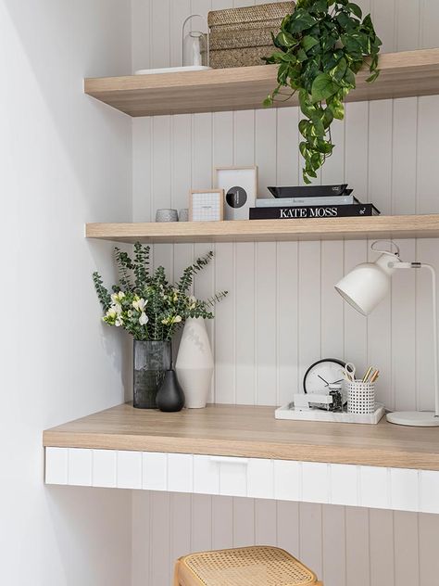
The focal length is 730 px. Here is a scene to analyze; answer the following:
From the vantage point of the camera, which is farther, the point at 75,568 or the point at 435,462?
the point at 75,568

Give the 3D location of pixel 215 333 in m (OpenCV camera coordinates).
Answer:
(-0.01, 0.14, 2.50)

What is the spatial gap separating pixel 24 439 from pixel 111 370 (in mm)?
555

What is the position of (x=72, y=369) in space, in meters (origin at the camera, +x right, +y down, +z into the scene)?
(-0.43, 0.22, 2.15)

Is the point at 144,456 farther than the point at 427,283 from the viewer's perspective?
No

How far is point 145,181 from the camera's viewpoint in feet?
8.46

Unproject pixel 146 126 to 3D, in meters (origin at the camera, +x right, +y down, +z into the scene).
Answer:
(-0.26, -0.58, 2.57)

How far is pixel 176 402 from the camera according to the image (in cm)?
226

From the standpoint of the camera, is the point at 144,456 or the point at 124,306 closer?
the point at 144,456

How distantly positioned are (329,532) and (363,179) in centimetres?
115

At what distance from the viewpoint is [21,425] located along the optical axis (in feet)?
6.20

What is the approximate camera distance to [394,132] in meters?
2.33

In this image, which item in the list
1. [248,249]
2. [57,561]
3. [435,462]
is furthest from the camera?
[248,249]

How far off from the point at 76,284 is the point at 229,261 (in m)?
0.56

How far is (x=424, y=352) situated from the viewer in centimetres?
231

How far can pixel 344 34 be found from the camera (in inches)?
77.2

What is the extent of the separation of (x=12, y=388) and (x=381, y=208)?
1255 mm

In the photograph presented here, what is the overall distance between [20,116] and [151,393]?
95 centimetres

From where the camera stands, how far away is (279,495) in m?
1.84

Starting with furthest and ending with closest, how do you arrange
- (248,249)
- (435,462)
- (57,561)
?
(248,249)
(57,561)
(435,462)

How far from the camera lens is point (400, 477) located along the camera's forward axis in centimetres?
175

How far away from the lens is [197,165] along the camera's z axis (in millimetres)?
2518

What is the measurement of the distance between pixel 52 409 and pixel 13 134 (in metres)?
0.75
